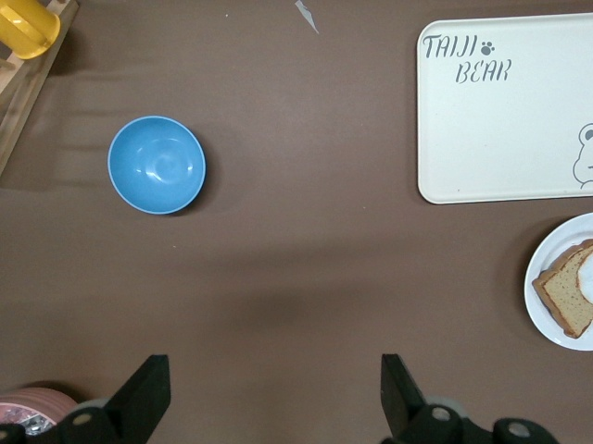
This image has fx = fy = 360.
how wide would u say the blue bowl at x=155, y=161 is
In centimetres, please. Roughly 13.2 centimetres.
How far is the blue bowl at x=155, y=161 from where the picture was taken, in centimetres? 52.9 centimetres from the camera.
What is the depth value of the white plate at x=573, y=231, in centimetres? I'd estimate 54.9 centimetres.
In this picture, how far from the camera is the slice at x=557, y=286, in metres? 0.540 metres, roughly.
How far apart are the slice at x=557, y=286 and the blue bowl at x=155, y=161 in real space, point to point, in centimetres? They're about 63.3 centimetres apart.
